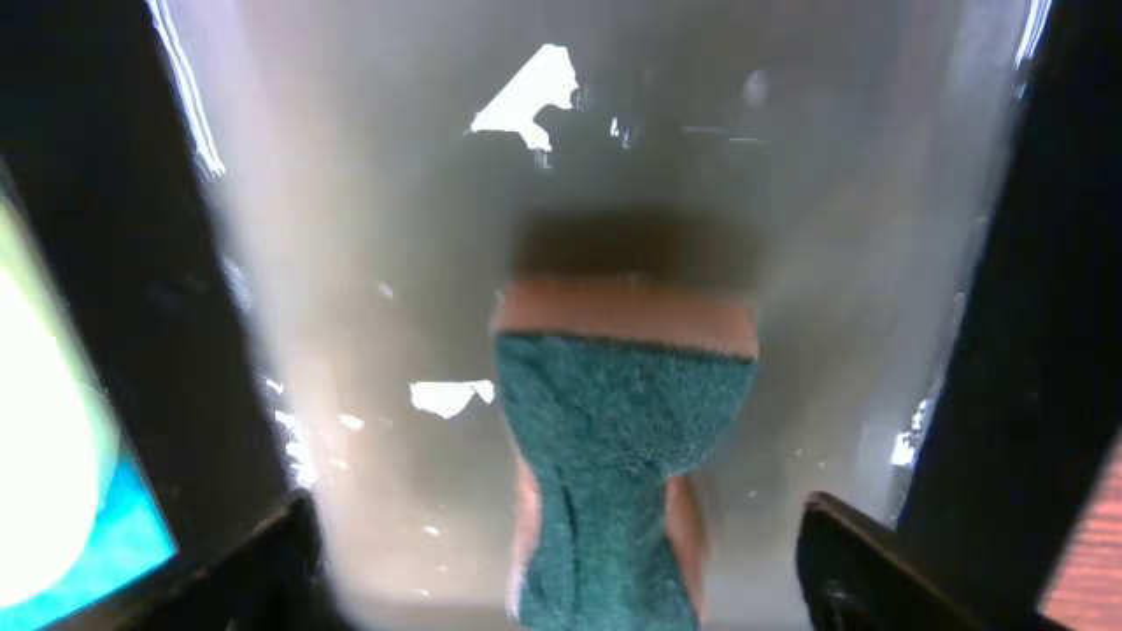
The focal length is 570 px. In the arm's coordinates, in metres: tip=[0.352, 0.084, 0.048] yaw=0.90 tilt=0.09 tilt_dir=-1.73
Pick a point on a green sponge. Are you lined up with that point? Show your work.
Green sponge: at (621, 405)
Spot straight below the gripper: (565, 421)
Error right in the picture ≈ 0.011 m
Error up in the picture ≈ 0.005 m
Picture right, in the arm's axes = (cos(yaw), sin(yaw)) = (cos(0.90), sin(0.90)) = (0.622, 0.783)
Picture up, in the arm's axes = (-sin(yaw), cos(yaw)) = (-0.783, 0.622)
Move = error right * picture right + error up * picture up = 0.011 * (0.622, 0.783) + 0.005 * (-0.783, 0.622) = (0.003, 0.012) m
New position = tip + move = (0.352, 0.084) + (0.003, 0.012) = (0.355, 0.096) m
Distance to move = sqrt(0.003^2 + 0.012^2) = 0.012 m
Lined up (within 0.02 m)? 0.012 < 0.02, so yes
